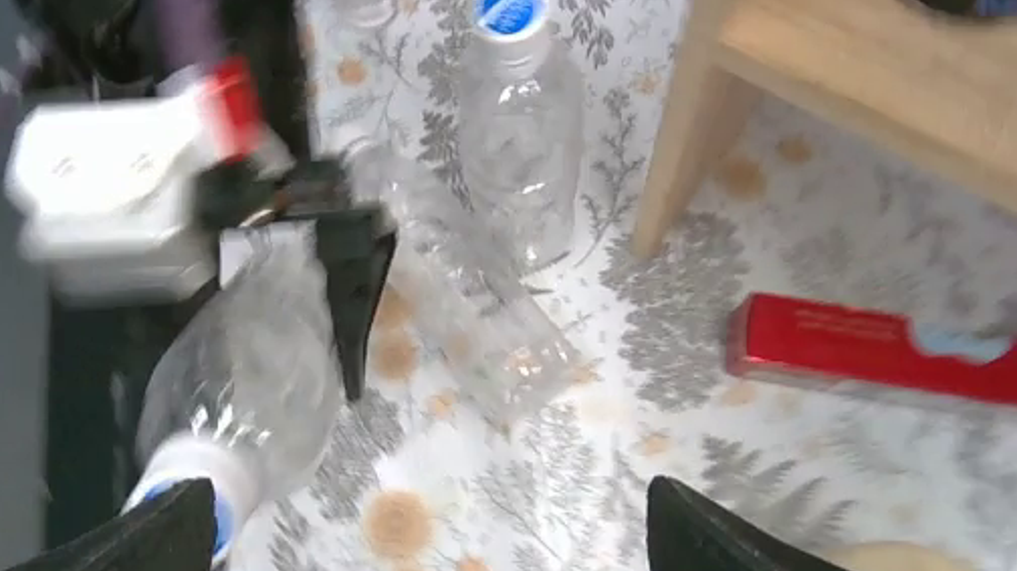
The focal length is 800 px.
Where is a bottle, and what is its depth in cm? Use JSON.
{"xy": [519, 85], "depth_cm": 33.5}
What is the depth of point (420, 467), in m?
0.49
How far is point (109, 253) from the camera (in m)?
0.20
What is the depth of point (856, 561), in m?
0.34
